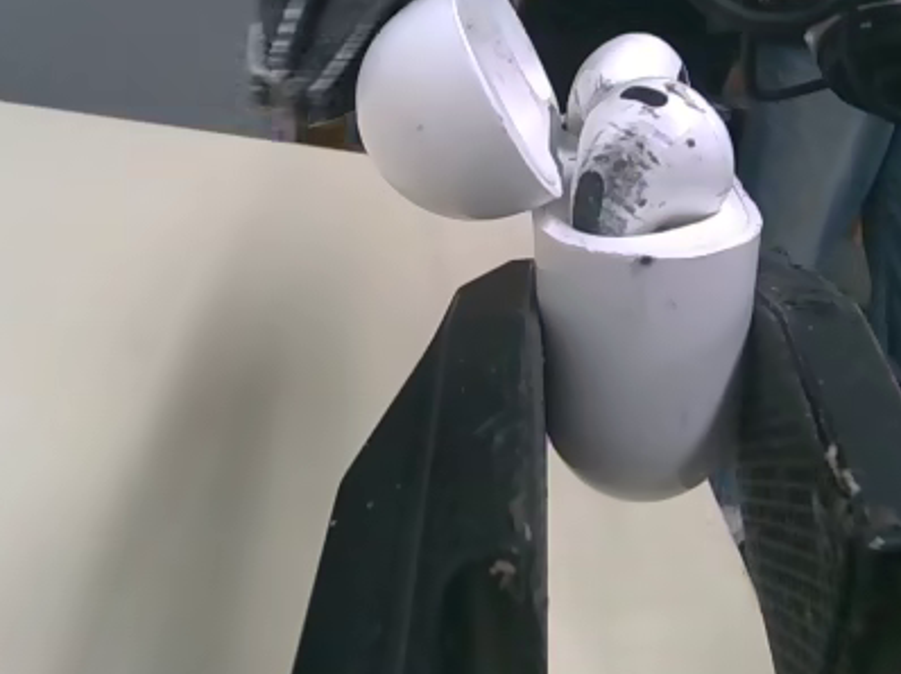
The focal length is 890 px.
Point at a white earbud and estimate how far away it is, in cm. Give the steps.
Location: (655, 148)
Edges: (578, 158), (732, 158)
Span in pixels = 732 − 578 = 154 px
Actual span ≈ 1.3 cm
Distance from the camera = focal length × actual span / span in pixels = 890 × 1.3 / 154 = 7.5 cm
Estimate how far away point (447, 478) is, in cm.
6.4
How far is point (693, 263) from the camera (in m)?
0.071
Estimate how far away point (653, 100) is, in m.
0.076
